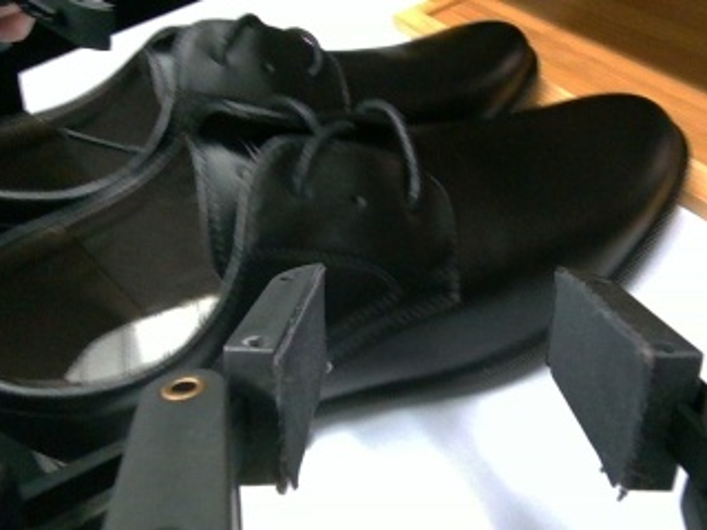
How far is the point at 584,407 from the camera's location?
0.085m

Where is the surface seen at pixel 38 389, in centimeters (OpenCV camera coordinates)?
(-8.5, 3.4, 13.6)

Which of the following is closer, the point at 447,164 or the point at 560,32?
the point at 447,164

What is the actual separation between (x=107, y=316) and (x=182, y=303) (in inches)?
1.12

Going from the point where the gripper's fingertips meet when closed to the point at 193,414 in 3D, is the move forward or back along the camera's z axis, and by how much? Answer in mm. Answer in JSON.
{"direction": "back", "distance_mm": 50}

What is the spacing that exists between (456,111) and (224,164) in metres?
0.132

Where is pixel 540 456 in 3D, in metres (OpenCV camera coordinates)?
(0.065, 0.067, 0.163)

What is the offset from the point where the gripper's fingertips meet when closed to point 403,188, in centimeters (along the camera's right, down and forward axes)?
(-0.1, -3.1, 4.5)

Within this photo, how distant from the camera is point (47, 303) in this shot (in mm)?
184

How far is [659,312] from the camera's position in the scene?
0.184 meters

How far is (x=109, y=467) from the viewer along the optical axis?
0.066m

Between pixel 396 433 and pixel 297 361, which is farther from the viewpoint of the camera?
pixel 396 433

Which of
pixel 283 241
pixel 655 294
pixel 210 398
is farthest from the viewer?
pixel 655 294

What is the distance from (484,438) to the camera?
171 millimetres

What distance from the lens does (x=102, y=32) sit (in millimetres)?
240

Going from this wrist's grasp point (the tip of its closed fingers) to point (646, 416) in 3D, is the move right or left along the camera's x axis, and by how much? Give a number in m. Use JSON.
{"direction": "right", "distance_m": 0.026}

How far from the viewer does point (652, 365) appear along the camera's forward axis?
0.065 meters

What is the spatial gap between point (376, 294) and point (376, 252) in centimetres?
1.3

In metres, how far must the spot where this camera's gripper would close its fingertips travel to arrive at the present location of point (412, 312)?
0.044

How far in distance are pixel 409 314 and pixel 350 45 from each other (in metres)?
0.286

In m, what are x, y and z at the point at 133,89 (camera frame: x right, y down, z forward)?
(-0.101, -0.081, 0.228)

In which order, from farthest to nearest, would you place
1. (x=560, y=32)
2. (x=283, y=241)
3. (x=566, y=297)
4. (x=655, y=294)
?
(x=560, y=32), (x=655, y=294), (x=283, y=241), (x=566, y=297)

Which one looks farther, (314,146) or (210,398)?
(314,146)

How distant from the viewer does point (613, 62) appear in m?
0.279

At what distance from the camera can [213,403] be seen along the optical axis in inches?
2.51

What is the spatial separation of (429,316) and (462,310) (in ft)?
0.042

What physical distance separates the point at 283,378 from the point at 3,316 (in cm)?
14.6
